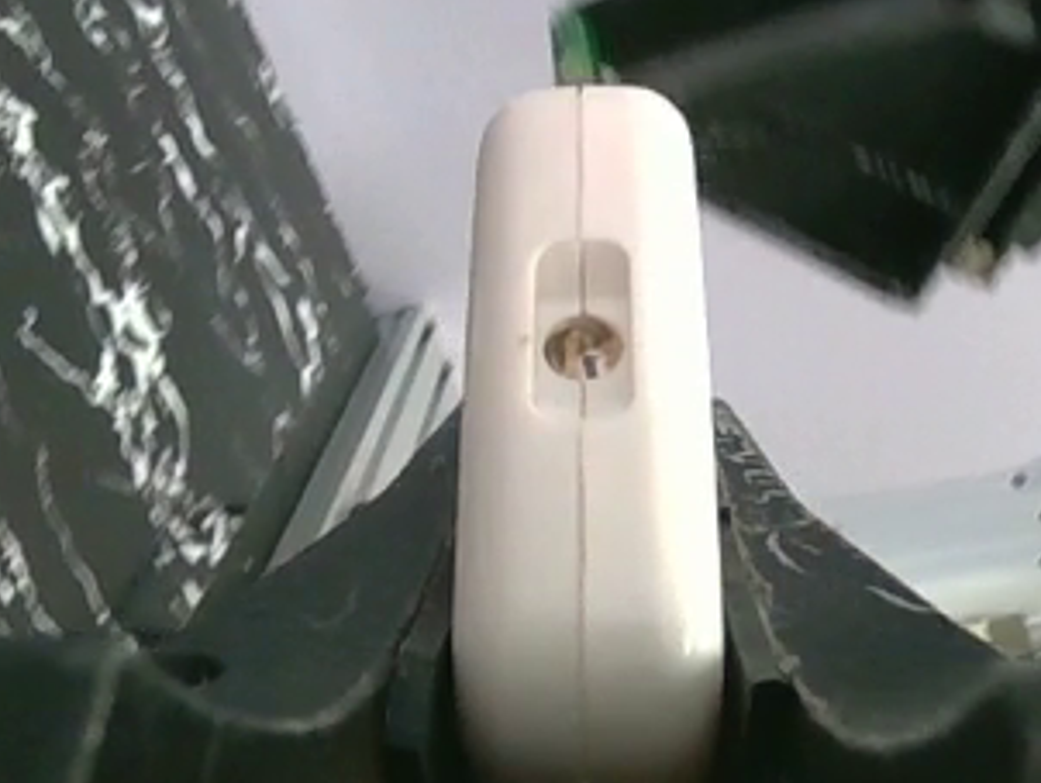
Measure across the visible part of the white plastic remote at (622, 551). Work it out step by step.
Real size ~ 1.6 cm
Edge pixels: (456, 551), (718, 551)
Apparent size = 718 - 456 = 262 px
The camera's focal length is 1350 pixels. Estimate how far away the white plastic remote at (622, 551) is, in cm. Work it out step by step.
Distance from the camera = focal length * real size / apparent size = 1350 * 1.6 / 262 = 8.2 cm
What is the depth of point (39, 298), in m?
0.44
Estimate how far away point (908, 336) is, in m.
0.84
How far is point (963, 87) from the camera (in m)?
0.26
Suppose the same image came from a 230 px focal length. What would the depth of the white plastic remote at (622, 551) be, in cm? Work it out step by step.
Distance from the camera = focal length * real size / apparent size = 230 * 1.6 / 262 = 1.4 cm
